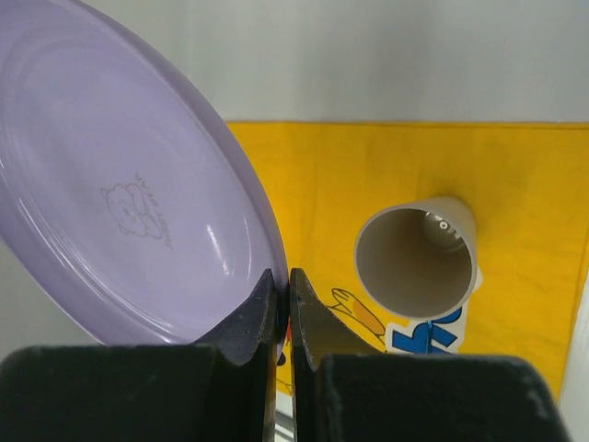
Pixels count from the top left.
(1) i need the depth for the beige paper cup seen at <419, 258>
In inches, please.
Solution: 13.9 inches
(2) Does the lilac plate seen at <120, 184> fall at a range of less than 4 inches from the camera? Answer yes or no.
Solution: no
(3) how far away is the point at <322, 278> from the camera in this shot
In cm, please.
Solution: 45.3 centimetres
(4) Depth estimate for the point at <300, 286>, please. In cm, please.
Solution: 11.7 centimetres
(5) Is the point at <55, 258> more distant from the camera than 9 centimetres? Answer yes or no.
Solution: yes
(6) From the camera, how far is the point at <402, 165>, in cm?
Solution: 37.0 centimetres
